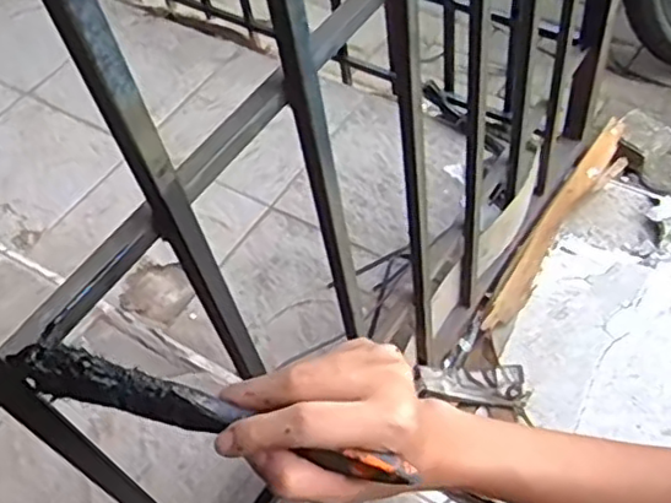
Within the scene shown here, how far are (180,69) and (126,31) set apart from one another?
184 millimetres

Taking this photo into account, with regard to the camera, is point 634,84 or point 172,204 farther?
point 634,84

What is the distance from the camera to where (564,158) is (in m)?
1.11

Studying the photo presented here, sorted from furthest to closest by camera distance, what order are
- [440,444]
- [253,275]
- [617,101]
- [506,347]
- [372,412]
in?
1. [617,101]
2. [253,275]
3. [506,347]
4. [440,444]
5. [372,412]

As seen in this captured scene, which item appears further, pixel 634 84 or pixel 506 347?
pixel 634 84

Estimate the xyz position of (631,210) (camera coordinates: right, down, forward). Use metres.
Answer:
(0.442, -0.061, 1.074)

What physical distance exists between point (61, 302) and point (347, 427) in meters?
0.16

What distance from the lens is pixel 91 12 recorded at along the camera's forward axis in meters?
0.29

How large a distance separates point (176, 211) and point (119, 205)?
877 mm

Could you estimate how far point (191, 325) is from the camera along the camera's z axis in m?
1.08

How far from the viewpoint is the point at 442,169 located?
1173 mm

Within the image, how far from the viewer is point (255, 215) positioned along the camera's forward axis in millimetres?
1171

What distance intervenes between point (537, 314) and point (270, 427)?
72.2 centimetres

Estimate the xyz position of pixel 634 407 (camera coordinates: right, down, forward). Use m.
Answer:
(0.361, 0.189, 0.866)

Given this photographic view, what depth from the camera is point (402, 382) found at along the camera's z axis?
1.079 feet

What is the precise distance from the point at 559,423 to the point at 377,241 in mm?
391

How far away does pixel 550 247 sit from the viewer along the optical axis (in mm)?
1044

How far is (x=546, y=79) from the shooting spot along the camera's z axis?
91.3cm

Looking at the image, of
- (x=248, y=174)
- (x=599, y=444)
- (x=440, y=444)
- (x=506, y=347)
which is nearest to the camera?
(x=440, y=444)

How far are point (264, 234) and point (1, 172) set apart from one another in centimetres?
49.4

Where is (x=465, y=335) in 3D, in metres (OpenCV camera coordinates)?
(0.177, 0.114, 0.987)

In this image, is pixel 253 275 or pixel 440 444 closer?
pixel 440 444

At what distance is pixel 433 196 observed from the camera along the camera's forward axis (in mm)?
1145
